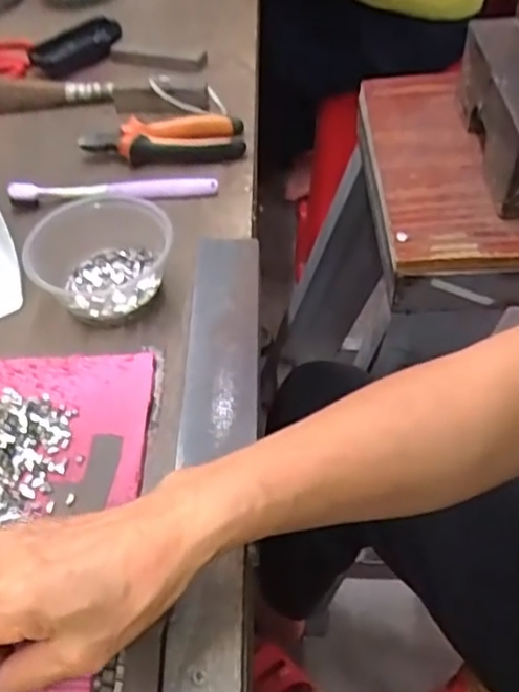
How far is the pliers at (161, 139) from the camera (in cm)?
62.3
